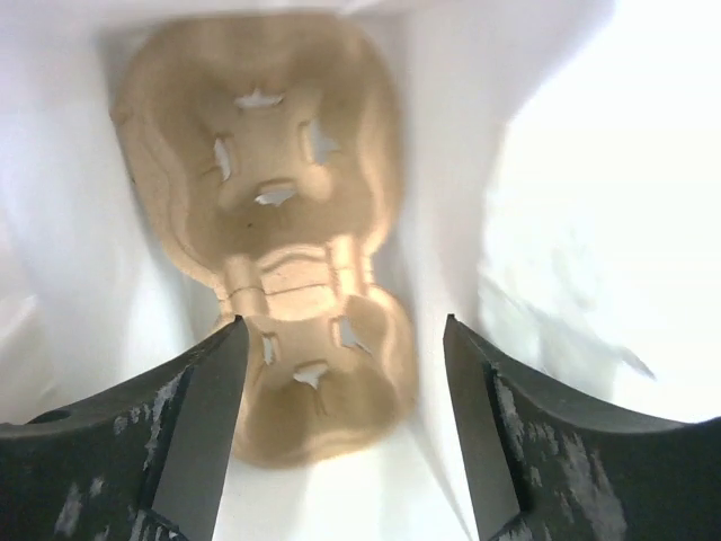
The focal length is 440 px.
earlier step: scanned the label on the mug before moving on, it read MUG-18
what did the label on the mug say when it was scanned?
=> MUG-18
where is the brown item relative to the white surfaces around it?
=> it's lying down between the white walls, as if inside a white bag or bin.
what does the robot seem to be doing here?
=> it looks like it's either reaching in to pick up the cup carrier or has just dropped it in.
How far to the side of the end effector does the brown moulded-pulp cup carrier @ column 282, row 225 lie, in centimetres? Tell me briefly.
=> Best guess: 3.2 cm left.
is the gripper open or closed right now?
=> it's open
